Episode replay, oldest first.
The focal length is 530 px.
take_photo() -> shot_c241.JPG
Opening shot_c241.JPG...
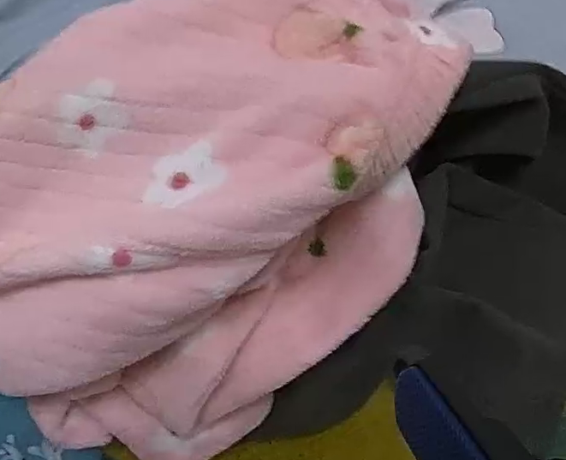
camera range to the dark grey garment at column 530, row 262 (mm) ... 358
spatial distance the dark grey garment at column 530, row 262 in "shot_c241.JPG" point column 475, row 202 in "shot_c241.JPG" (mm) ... 61
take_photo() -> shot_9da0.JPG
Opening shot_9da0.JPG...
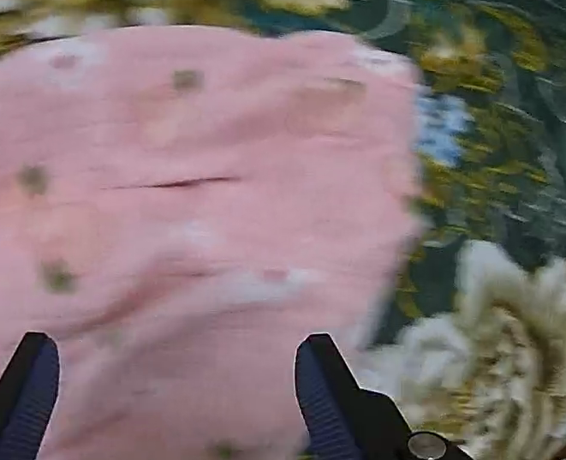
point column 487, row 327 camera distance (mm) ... 360
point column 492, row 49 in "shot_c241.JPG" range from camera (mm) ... 398
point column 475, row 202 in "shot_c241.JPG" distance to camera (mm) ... 365
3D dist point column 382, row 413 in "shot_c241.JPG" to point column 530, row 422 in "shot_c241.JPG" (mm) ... 115
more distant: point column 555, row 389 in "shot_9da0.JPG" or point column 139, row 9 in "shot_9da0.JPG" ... point column 555, row 389 in "shot_9da0.JPG"
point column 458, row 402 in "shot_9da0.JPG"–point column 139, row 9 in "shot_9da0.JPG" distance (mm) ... 342
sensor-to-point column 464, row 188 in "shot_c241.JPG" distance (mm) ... 366
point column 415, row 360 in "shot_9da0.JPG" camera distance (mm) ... 343
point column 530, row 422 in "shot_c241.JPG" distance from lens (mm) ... 344
